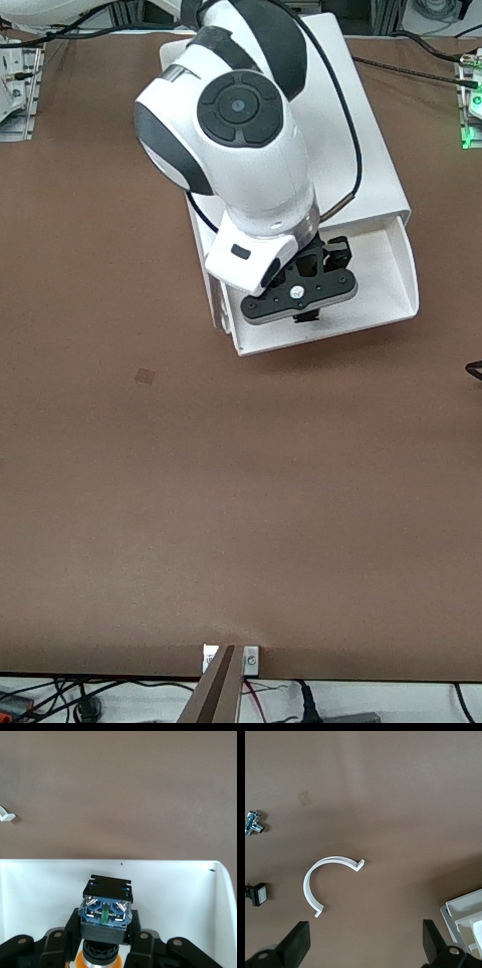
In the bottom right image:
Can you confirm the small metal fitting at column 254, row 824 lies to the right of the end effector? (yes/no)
no
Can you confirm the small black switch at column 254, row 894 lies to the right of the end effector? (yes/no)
no
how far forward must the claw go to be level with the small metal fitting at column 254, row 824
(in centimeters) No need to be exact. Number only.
27
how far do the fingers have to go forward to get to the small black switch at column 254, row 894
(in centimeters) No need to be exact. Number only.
29
